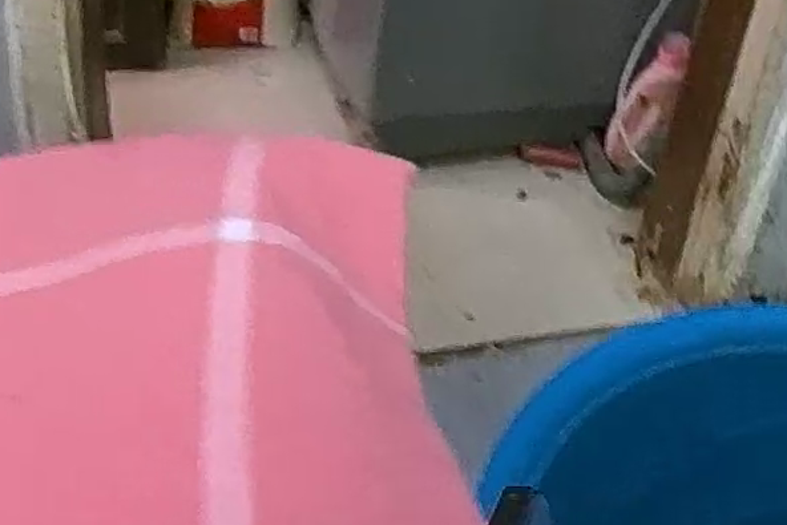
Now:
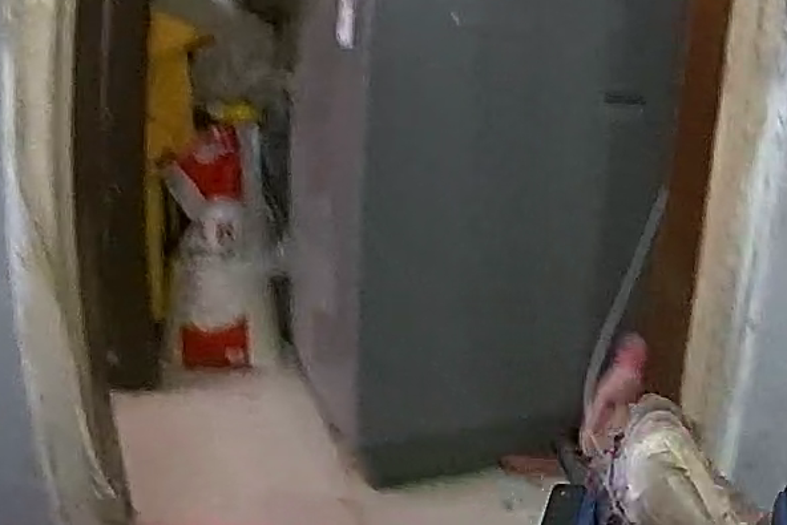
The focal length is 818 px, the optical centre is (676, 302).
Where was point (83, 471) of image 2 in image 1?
[62, 130]
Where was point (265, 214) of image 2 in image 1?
out of view
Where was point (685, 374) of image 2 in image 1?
[737, 69]
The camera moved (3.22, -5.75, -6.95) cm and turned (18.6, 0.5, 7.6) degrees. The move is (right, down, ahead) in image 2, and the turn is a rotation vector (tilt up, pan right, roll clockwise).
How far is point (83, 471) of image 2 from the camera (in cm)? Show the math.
Same point in image 1: (62, 130)
Lens distortion: too large to triangulate
Depth by eye ~ 60.0 cm
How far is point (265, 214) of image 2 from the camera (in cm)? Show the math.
Same point in image 1: out of view, so can't triangulate
Depth by eye ~ 145.6 cm
